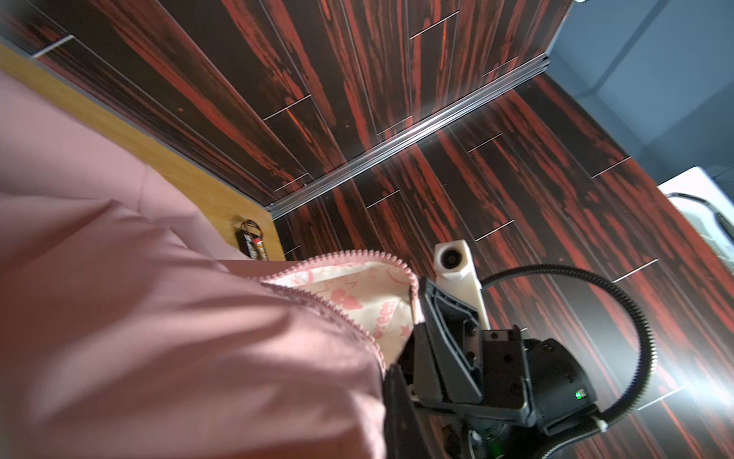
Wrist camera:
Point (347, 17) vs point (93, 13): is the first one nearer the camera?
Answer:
No.
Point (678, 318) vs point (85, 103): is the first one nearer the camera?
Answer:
No.
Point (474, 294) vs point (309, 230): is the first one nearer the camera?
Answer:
Yes.
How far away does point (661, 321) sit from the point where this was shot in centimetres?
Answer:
57.6
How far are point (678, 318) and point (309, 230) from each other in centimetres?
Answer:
91.7
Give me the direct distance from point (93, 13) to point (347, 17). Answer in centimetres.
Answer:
32.6
